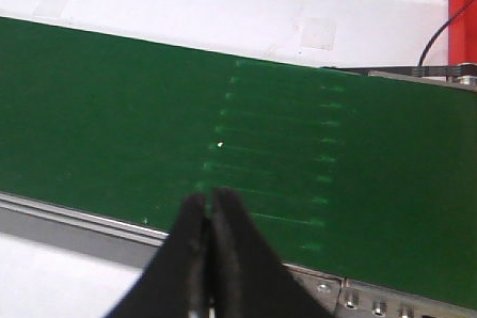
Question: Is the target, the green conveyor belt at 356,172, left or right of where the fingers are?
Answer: right

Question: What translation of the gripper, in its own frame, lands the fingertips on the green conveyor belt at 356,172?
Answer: right by 89 millimetres, down by 90 millimetres and forward by 189 millimetres

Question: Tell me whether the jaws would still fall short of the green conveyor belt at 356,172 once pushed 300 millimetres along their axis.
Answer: no

